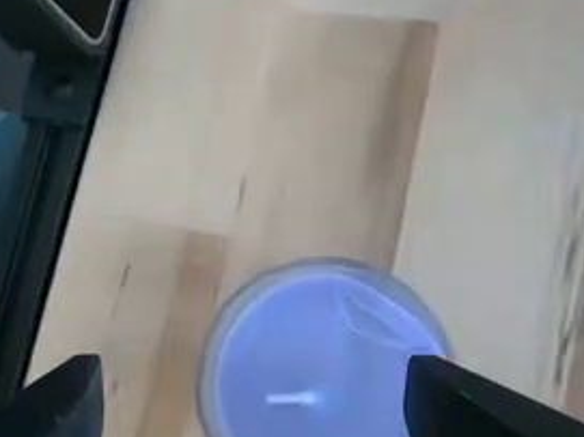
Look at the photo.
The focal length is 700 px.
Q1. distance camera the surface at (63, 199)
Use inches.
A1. 8.2 in

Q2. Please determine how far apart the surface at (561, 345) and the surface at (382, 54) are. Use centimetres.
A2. 9.0 cm

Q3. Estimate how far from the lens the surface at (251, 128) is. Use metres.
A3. 0.203 m

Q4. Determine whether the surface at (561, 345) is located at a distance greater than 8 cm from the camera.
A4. Yes

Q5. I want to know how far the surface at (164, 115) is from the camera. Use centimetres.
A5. 20.9 cm

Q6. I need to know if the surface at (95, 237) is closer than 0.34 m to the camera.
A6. Yes

